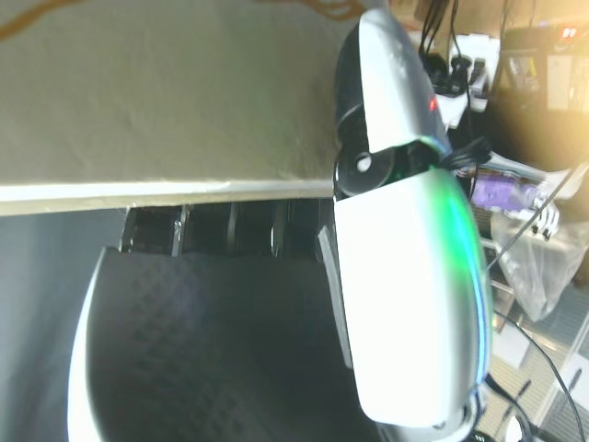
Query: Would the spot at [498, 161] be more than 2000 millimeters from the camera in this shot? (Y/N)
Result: N.
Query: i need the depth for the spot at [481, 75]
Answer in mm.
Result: 553 millimeters.
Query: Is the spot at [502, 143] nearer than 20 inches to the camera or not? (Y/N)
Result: N.
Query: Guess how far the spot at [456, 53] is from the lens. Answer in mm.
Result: 553 millimeters.
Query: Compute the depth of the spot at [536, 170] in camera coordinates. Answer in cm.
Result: 67.9 centimeters.
